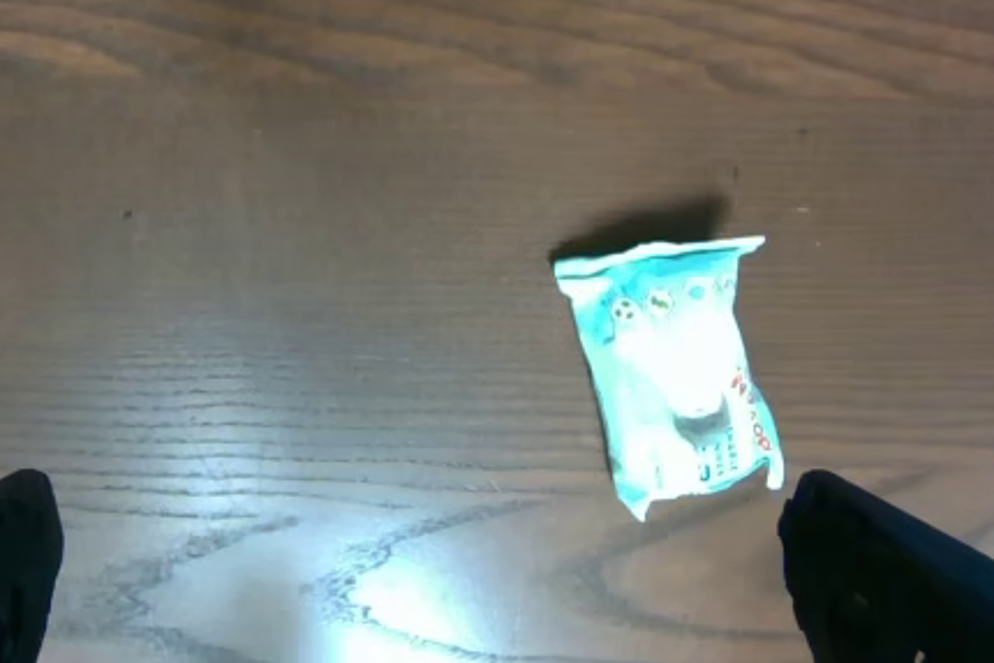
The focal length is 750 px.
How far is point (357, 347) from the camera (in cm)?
31.6
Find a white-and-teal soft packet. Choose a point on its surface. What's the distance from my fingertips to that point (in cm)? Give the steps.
Where the fingertips would meet: at (407, 516), depth ≈ 9.5 cm
White-and-teal soft packet: at (690, 421), depth ≈ 31.8 cm
Ahead = object depth − fingertip depth = 31.8 − 9.5 = 22.3 cm
Right of the fingertips ≈ 11.8 cm
Down from the fingertips ≈ 3.9 cm
Straight-line distance = √(ahead² + right² + down²) = √(22.3² + 11.8² + 3.9²) = 25.5 cm
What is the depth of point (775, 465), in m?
0.330
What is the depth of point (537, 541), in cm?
33.4
